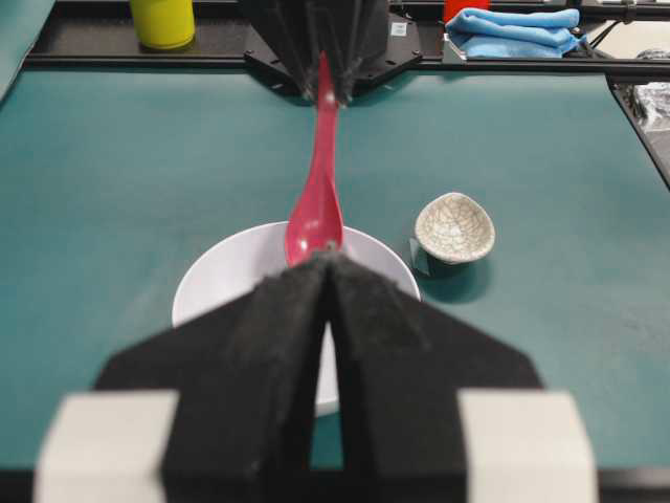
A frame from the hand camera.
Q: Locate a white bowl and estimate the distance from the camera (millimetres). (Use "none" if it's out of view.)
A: [209, 284], 467 mm
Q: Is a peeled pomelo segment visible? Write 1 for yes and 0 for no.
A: 0
